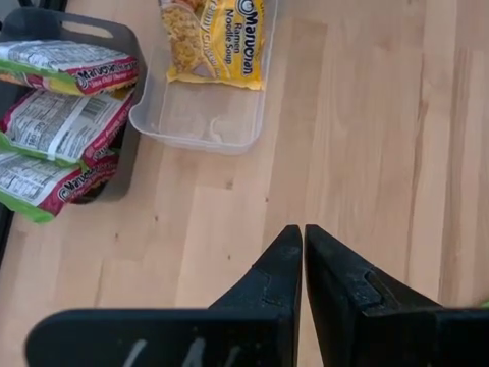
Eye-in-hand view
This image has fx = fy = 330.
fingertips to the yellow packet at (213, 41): 0.32 meters
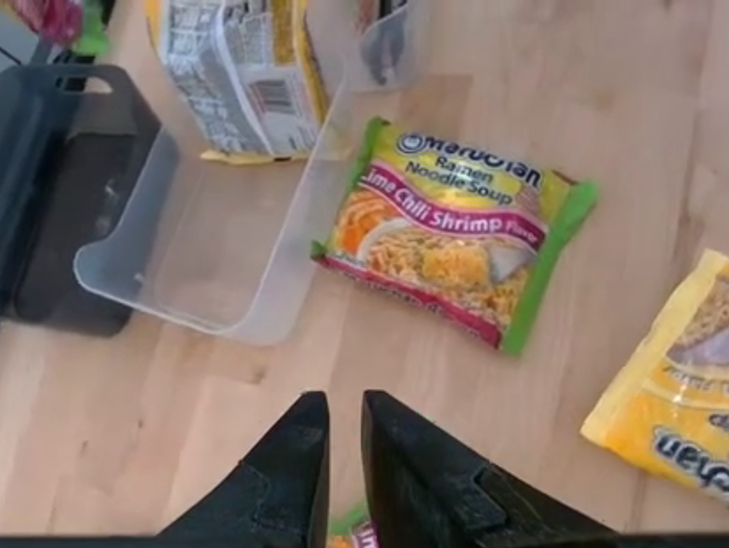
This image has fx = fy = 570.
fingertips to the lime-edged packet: 0.26 meters
